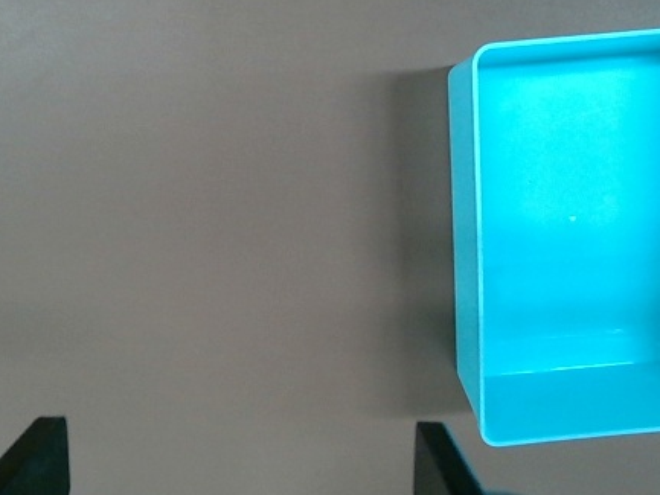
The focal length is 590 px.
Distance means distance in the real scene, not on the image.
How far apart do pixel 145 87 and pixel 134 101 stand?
16 mm

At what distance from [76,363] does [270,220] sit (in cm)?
23.6

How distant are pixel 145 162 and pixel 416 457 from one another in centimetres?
43.8

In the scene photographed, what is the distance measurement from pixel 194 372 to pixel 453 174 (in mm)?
310

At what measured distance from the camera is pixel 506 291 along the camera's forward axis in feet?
1.889

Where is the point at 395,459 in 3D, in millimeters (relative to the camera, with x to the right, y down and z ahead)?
(65, 213, 612)

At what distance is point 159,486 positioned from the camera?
599 millimetres

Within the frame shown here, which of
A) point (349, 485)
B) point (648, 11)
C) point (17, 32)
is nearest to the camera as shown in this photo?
point (17, 32)

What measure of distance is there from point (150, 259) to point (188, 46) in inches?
7.80

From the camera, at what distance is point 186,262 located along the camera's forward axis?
0.547 metres

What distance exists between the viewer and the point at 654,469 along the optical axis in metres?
0.637

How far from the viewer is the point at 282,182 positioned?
21.16 inches

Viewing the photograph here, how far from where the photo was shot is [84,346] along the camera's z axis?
559 mm

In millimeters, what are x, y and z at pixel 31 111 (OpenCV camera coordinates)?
(-268, -122, 504)

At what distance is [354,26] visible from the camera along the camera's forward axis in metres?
0.511

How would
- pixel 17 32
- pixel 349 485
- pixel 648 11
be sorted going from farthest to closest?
1. pixel 349 485
2. pixel 648 11
3. pixel 17 32

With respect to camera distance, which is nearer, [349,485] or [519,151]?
[519,151]

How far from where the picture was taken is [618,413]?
51.0 cm

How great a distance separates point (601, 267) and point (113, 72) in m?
0.485

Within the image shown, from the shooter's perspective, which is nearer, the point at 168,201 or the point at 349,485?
the point at 168,201

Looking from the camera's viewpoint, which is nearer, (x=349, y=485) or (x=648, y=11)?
(x=648, y=11)

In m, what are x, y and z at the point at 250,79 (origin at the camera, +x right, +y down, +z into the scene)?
(-0.071, -0.149, 0.514)

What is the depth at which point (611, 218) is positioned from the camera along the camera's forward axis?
22.31 inches
